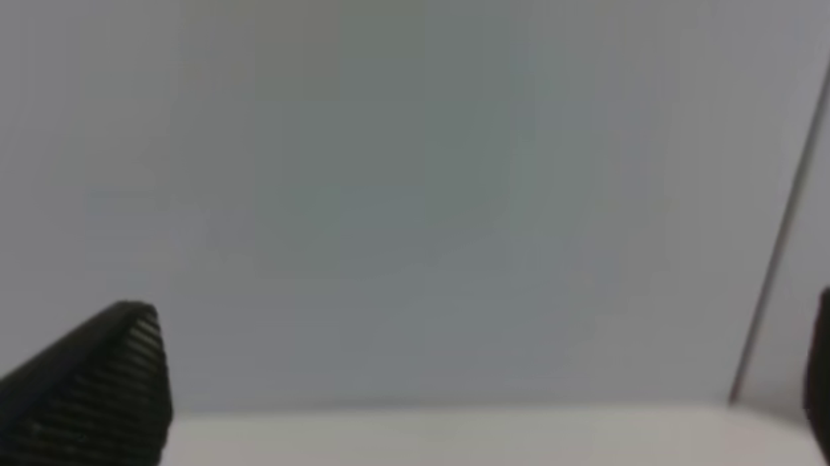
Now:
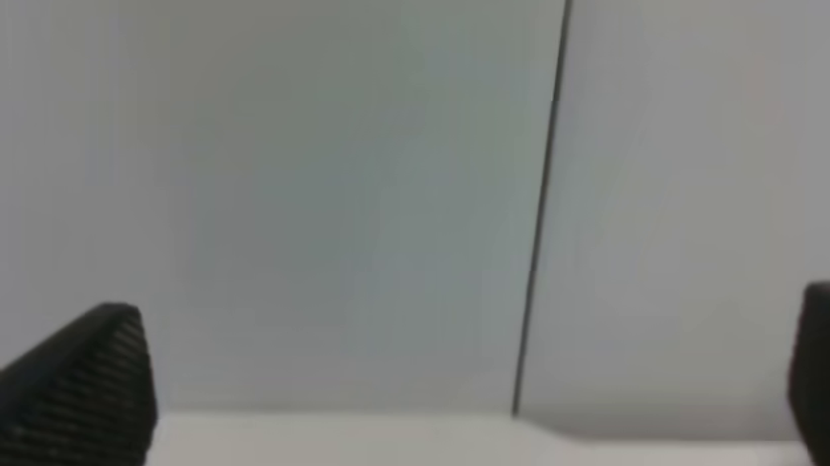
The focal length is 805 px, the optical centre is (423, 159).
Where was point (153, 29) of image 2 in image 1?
out of view
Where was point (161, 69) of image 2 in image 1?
out of view
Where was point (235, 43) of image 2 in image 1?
out of view
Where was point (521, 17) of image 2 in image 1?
out of view
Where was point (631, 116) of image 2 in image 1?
out of view
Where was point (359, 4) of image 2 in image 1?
out of view
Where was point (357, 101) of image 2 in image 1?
out of view
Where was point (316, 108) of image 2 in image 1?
out of view
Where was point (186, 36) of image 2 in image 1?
out of view
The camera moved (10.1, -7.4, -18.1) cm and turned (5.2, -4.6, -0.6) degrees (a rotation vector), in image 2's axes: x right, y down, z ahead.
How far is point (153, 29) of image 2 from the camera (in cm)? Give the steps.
Same point in image 1: out of view, so can't triangulate
Depth by eye: about 45.7 cm
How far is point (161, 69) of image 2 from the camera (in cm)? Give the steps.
Same point in image 1: out of view, so can't triangulate
Depth by eye: about 46.6 cm
